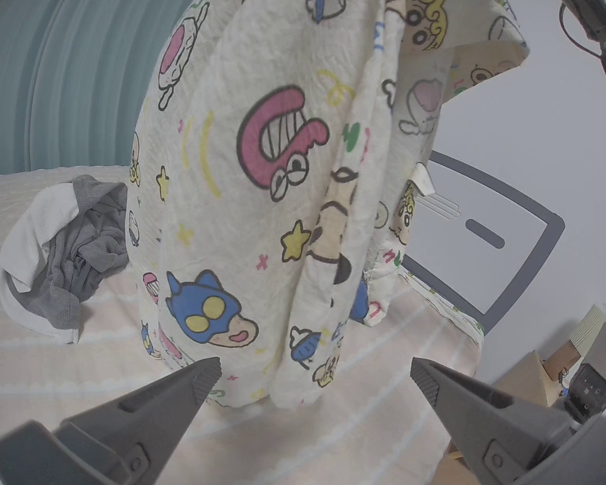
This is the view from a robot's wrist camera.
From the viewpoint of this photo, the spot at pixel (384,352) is 344 millimetres away.
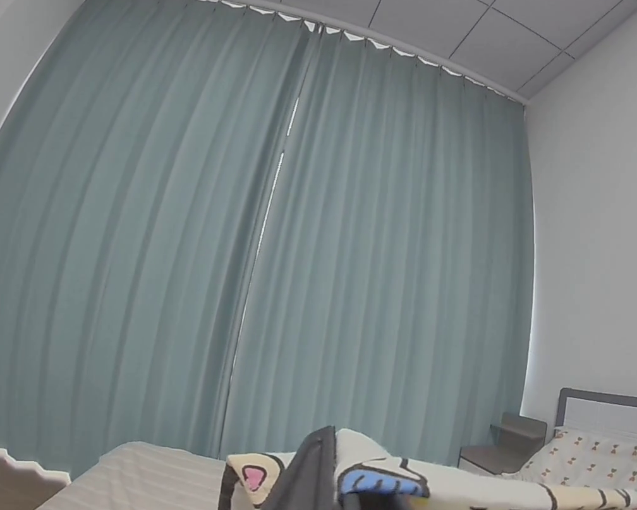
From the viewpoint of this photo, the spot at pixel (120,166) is 1497 millimetres away.
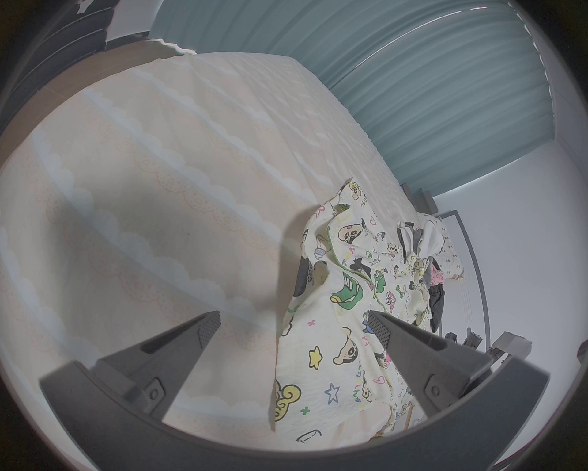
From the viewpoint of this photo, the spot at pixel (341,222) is 198 millimetres away.
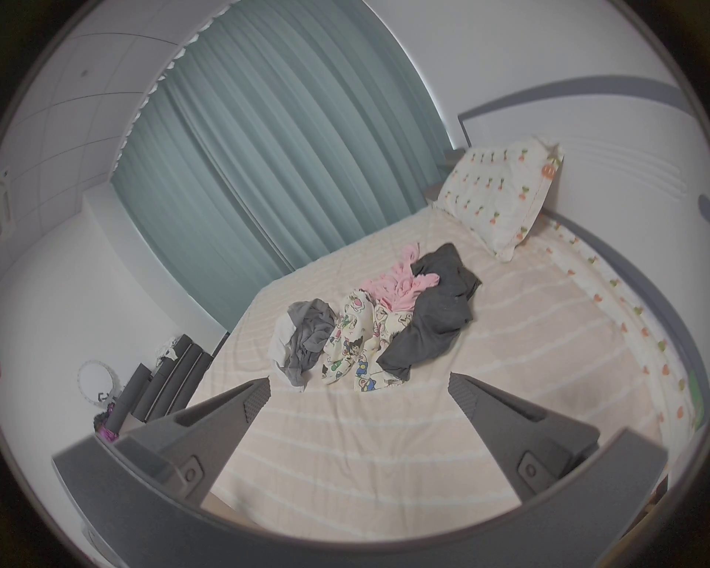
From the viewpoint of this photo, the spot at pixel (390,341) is 477 millimetres away.
